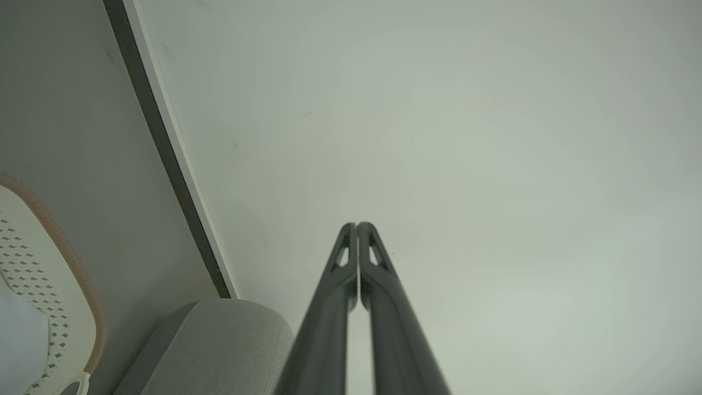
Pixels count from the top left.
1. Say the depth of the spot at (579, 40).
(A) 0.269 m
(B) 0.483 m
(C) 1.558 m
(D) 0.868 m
B
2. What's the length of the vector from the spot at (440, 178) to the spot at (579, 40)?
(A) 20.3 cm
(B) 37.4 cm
B
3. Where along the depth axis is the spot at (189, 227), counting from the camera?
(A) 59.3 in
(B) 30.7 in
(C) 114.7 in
B
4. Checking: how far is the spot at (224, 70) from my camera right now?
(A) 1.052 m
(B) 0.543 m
B
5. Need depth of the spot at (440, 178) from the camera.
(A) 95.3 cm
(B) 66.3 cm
B
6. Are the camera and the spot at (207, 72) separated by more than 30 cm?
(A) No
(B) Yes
B
